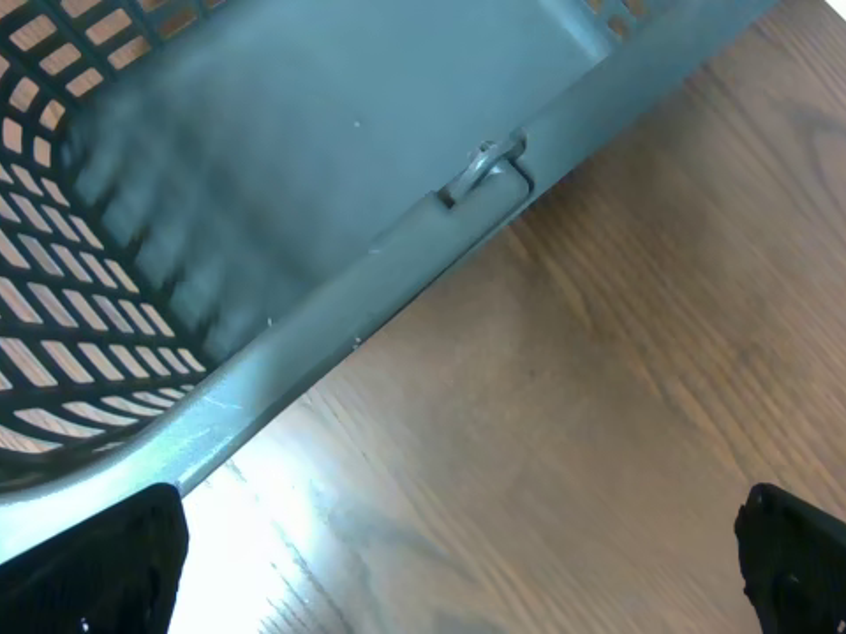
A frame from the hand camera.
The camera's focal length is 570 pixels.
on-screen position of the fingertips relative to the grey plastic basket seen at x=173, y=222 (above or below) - below
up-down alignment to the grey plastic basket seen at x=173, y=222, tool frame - down: 3.9 cm
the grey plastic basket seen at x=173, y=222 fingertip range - 35.8 cm
